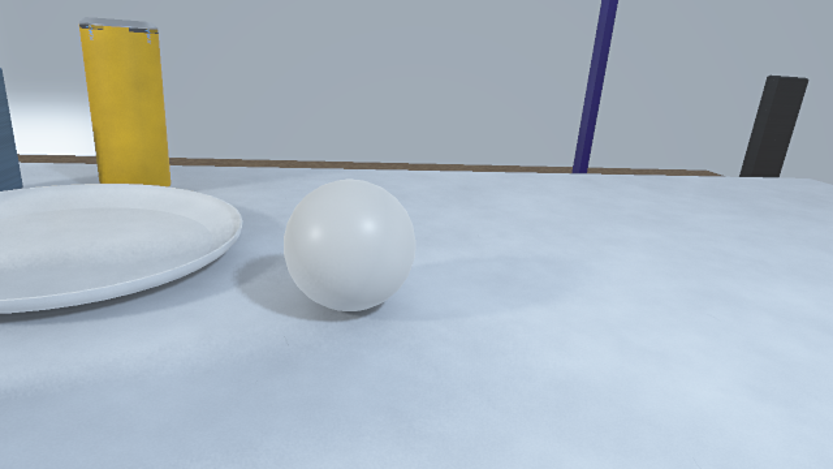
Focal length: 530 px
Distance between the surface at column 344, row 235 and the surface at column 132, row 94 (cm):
26.6 cm
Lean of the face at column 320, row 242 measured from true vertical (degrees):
20 deg
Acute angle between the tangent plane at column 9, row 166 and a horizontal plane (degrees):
90 deg
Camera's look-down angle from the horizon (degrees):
19 deg
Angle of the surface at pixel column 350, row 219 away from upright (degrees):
41 deg
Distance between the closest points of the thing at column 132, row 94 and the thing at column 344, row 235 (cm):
21.0 cm
